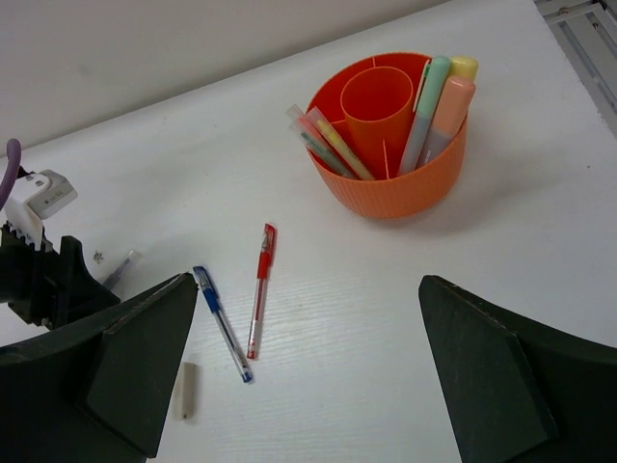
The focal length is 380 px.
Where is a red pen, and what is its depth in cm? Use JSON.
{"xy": [261, 290], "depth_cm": 40.7}
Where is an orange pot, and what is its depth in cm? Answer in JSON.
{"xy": [395, 193], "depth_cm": 33.0}
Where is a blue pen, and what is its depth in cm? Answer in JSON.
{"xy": [223, 323], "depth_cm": 40.4}
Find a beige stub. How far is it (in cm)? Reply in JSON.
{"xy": [188, 389], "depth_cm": 37.9}
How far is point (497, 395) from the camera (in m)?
0.088
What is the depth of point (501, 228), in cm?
35.9
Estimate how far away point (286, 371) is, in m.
0.365
